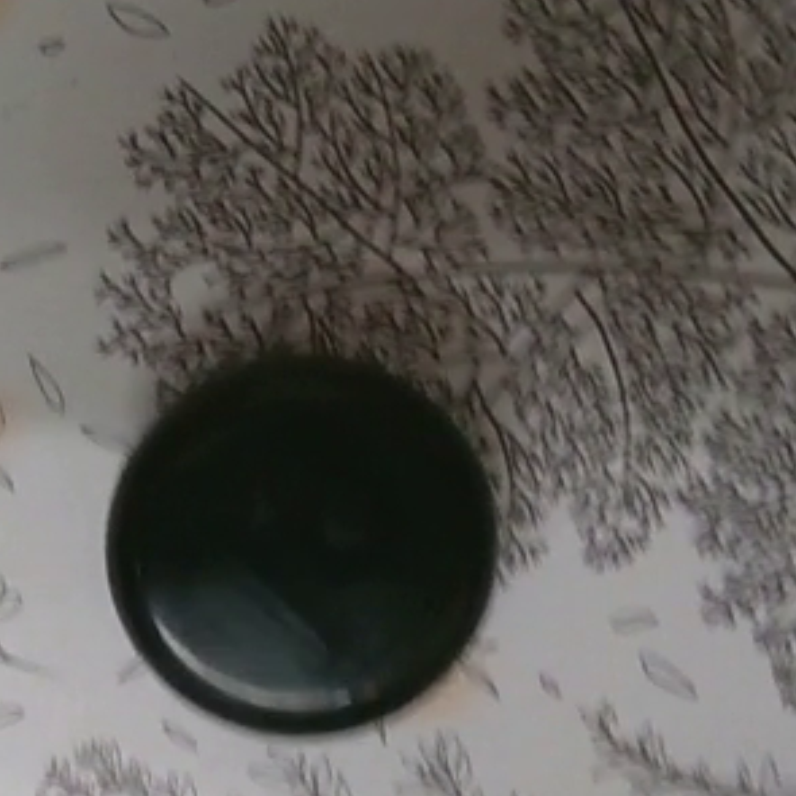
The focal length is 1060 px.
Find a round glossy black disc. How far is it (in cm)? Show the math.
Position in the image: (300, 546)
Opposite edges: (165, 681), (438, 408)
Span in the image = sqrt((438 - 165)**2 + (681 - 408)**2) = 386 px
True span ~ 4.8 cm
Distance = focal length * true span / span in the image = 1060 * 4.8 / 386 = 13.2 cm
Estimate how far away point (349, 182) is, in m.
0.135
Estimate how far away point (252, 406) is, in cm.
12.7
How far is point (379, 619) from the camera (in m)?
0.130
